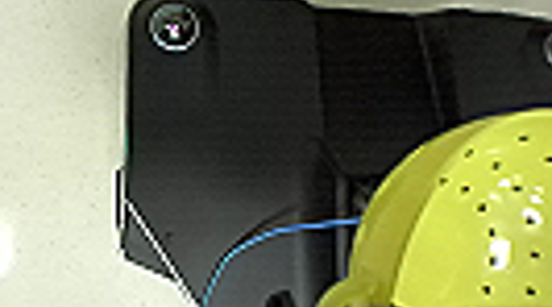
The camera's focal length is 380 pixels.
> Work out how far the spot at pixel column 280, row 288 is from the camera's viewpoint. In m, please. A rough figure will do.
0.41
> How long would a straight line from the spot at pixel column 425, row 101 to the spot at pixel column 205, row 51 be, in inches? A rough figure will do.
12
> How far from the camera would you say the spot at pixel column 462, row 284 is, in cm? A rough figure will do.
16
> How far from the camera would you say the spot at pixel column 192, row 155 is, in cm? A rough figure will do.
42
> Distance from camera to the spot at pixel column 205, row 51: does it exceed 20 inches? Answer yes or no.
No.
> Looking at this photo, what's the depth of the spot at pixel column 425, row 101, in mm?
543
